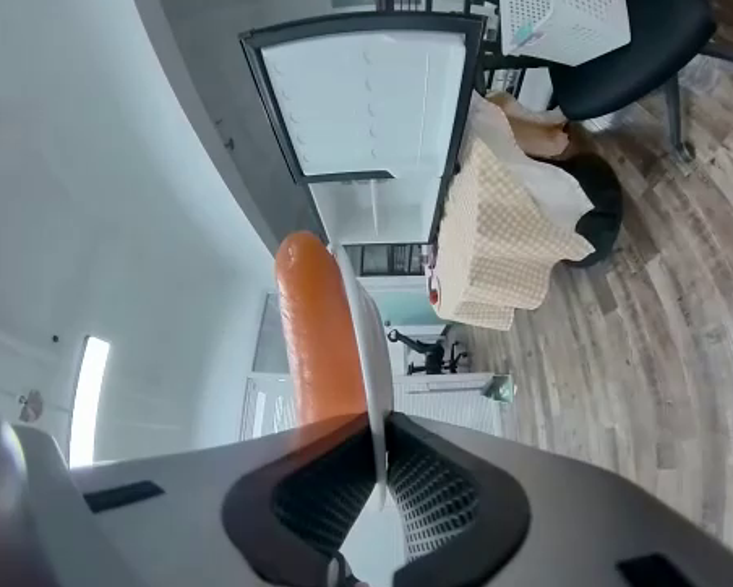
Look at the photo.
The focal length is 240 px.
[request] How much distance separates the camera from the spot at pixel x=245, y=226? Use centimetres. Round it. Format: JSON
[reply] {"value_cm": 183}
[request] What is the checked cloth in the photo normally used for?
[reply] It is normally used to cover and protect a table.
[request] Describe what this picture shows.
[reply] A gripper holds the rim of a white dish with a rounded orange object by it, in a room with a wood-look floor, a table with a checked cloth and a dark-framed whiteboard or panel, all seen sideways.
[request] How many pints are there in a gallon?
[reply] Eight pints
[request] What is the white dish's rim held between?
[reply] It is between the two dark jaws of the gripper.
